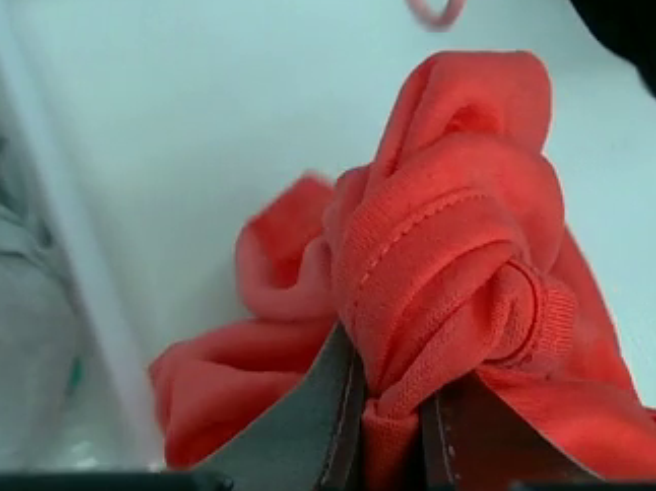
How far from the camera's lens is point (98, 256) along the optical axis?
36.3cm

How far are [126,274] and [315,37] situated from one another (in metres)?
0.19

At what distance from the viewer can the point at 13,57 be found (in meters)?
0.39

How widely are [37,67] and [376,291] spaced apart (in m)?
0.45

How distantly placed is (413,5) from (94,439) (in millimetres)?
336

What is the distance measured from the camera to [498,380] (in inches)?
4.54

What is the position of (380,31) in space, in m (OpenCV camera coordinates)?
(0.035, -0.142, 0.525)

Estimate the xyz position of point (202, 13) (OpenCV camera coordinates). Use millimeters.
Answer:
(-80, -150, 523)

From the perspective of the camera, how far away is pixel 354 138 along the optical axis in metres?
0.50

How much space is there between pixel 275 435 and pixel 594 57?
0.50 m

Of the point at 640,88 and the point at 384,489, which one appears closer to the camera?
the point at 384,489

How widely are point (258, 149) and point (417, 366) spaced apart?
1.313 feet

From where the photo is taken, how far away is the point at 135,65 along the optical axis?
50.8 cm

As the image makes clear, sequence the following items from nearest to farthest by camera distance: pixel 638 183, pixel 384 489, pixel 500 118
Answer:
pixel 384 489, pixel 500 118, pixel 638 183

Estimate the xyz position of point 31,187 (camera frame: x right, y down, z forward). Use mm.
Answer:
(-137, -27, 386)

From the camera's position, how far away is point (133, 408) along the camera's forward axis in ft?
1.11

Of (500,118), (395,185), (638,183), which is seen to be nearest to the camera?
(395,185)

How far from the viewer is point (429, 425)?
92 millimetres

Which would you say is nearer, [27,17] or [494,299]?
[494,299]

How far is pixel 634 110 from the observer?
515 millimetres

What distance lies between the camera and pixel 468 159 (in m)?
0.12

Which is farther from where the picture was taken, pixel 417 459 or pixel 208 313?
pixel 208 313

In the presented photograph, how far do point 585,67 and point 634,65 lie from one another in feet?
0.12
